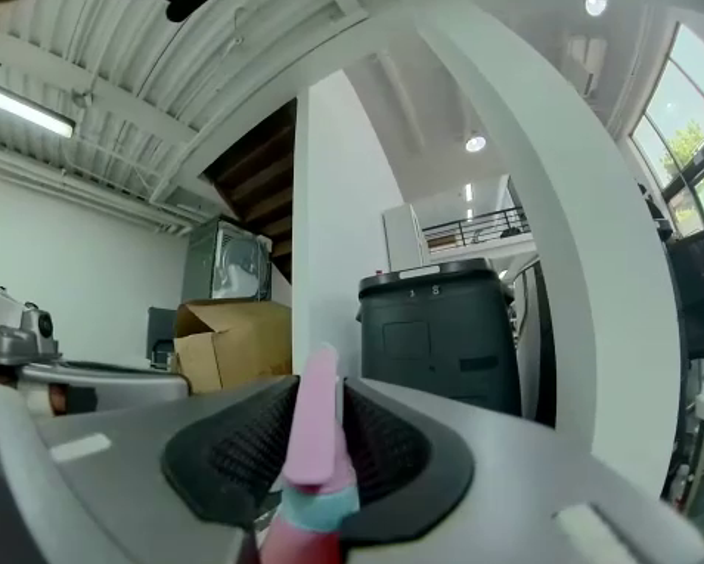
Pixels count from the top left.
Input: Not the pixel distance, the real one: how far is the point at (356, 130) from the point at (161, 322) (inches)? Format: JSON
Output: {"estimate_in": 123.6}
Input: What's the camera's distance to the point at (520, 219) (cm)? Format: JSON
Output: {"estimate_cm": 445.8}
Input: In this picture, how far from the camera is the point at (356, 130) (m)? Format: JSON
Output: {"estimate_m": 1.862}
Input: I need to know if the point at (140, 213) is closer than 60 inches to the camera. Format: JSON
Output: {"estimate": false}
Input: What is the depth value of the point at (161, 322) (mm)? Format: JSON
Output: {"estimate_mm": 2178}
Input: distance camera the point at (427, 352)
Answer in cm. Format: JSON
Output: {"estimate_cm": 69.5}
